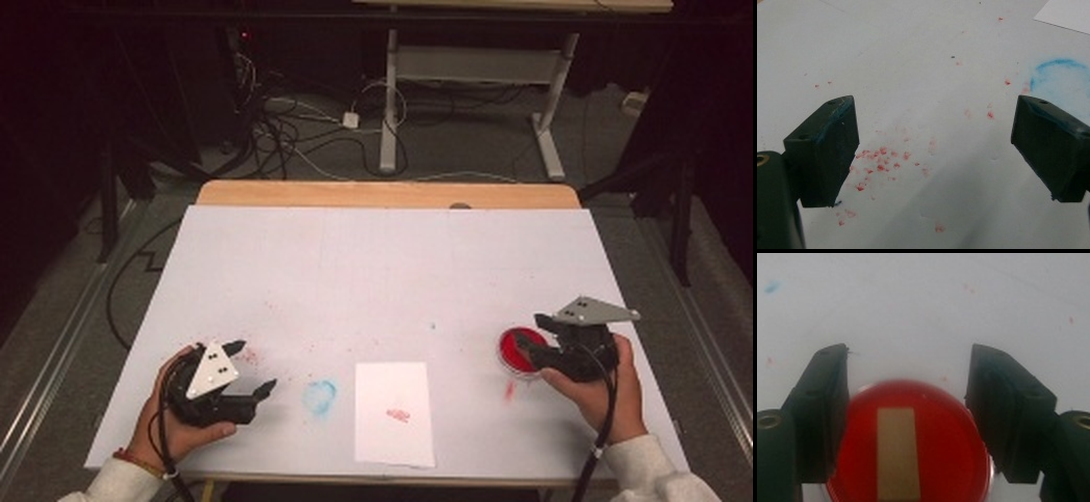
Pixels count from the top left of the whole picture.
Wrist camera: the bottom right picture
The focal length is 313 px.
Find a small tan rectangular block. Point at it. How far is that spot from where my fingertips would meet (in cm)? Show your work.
Where the fingertips would meet: at (908, 384), depth ≈ 11.2 cm
Small tan rectangular block: at (898, 458), depth ≈ 11.5 cm
Ahead = object depth − fingertip depth = 11.5 − 11.2 = 0.3 cm
Right of the fingertips ≈ -0.3 cm
Down from the fingertips ≈ 2.8 cm
Straight-line distance = √(ahead² + right² + down²) = √(0.3² + (-0.3)² + 2.8²) = 2.8 cm
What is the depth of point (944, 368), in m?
0.186
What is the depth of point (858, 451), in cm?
14.0
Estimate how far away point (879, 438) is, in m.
0.120
